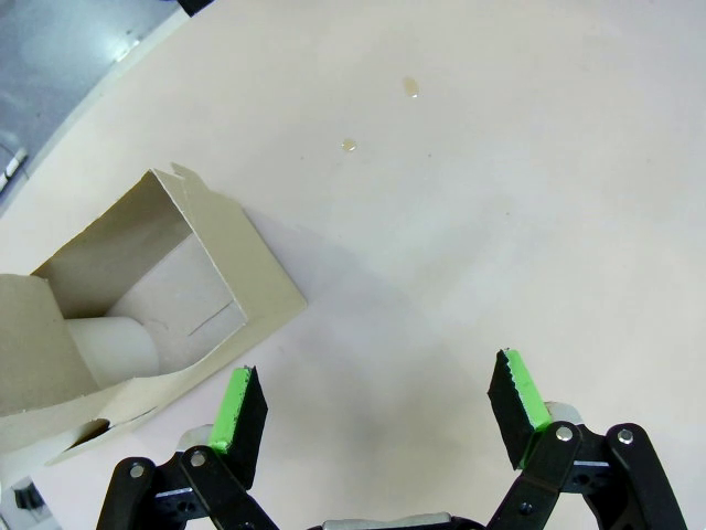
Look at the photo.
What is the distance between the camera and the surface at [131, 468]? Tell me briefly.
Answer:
Its depth is about 84 millimetres.
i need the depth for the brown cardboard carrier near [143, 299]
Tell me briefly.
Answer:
Estimated at 264 millimetres.
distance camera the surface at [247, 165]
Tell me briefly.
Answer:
It's about 256 millimetres away.
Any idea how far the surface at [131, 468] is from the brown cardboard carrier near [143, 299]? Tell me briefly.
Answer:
It's about 206 millimetres.
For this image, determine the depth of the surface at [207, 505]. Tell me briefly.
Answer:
The depth is 77 millimetres.
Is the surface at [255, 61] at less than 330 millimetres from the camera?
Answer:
yes
